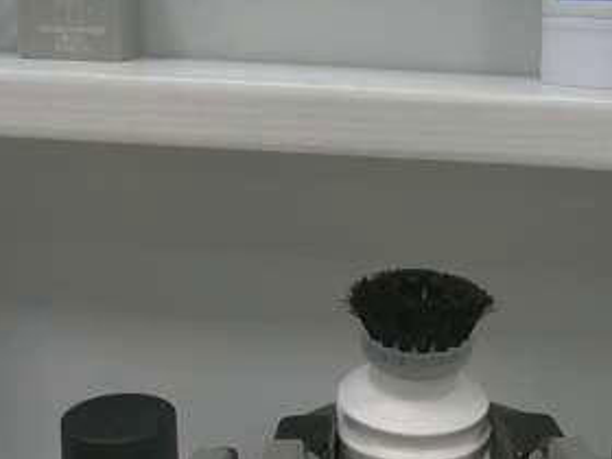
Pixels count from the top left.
lens-to-white bottle @ (x=412, y=433) distance: 19.4 centimeters
lens-to-pixel (x=532, y=363) distance: 31.7 centimeters
lens-to-pixel (x=416, y=33) distance: 29.1 centimeters
lens-to-pixel (x=36, y=66) distance: 23.8 centimeters
lens-to-pixel (x=36, y=38) distance: 27.1 centimeters
lens-to-pixel (x=381, y=219) distance: 31.3 centimeters
pixel (x=560, y=123) z-depth: 20.5 centimeters
